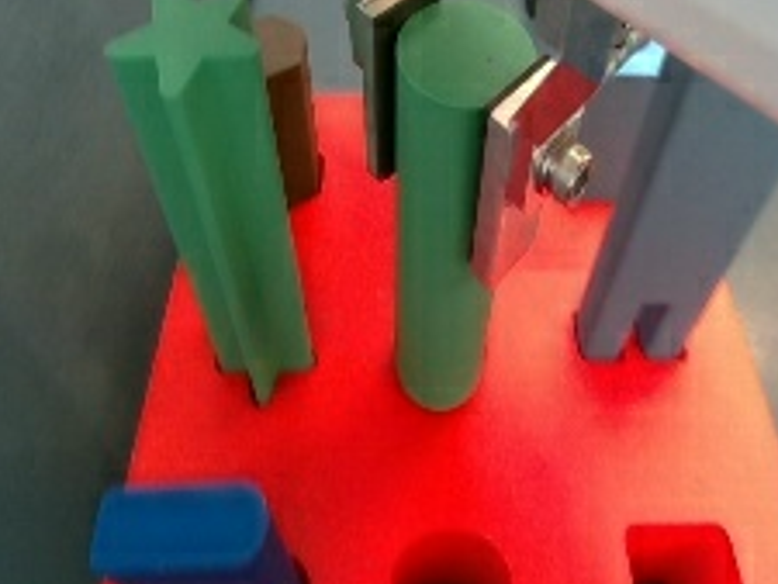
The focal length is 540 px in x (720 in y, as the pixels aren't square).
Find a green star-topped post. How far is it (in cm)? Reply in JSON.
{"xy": [191, 84], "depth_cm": 12.0}
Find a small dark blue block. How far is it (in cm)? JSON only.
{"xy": [195, 558], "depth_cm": 12.2}
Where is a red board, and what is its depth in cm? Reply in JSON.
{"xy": [565, 485], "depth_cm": 18.5}
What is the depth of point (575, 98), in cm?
11.4
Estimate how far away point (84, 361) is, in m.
0.225
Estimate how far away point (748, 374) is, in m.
0.206
